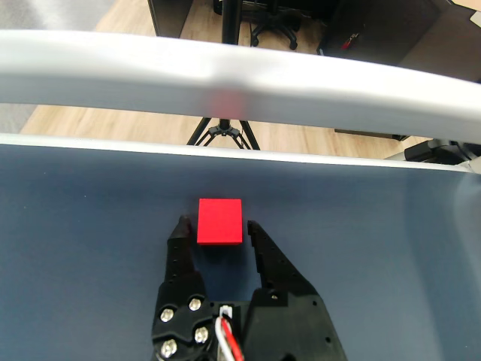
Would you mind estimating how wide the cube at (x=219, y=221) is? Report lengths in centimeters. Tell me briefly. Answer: About 3.2 cm across.
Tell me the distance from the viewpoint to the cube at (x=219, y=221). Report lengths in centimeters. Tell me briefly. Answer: The cube at (x=219, y=221) sits about 13.4 cm away.
